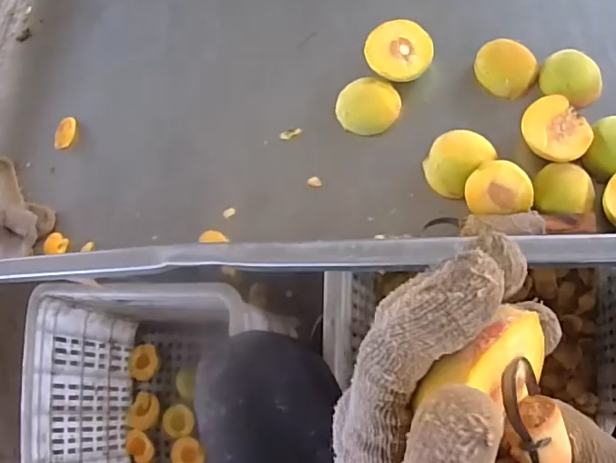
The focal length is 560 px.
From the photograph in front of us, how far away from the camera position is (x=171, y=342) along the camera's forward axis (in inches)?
37.23

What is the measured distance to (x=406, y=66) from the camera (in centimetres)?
49.1

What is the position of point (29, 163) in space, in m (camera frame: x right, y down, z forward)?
(-0.360, -0.089, 0.653)

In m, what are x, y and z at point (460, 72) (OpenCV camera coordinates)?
(0.143, -0.154, 0.508)

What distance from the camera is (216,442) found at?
16.72 inches

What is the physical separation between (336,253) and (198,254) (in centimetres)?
12.0

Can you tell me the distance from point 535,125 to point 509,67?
6.7 centimetres

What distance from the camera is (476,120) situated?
49.3 cm

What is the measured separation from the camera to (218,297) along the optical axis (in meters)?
0.652

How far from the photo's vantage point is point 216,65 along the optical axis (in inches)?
23.56

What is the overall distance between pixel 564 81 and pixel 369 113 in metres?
0.182

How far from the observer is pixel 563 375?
75.2 cm

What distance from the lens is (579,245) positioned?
38.6cm

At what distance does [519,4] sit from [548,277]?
0.426 m

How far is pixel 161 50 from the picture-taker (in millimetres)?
628

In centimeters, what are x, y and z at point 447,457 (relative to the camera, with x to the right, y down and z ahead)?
(4.1, 6.9, 15.8)
